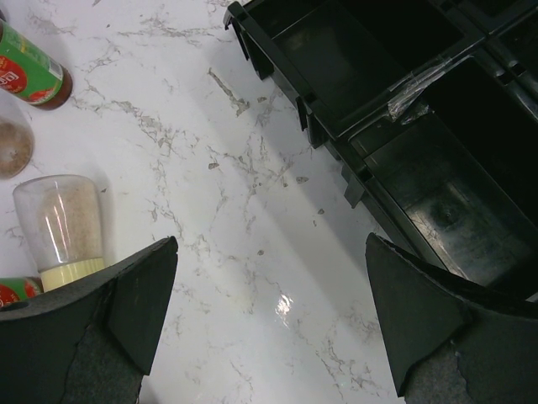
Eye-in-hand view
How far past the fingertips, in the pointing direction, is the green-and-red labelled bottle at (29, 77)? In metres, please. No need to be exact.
0.21 m
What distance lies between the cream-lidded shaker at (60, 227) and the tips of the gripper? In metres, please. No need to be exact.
0.22 m
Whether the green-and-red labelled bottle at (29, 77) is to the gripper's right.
no
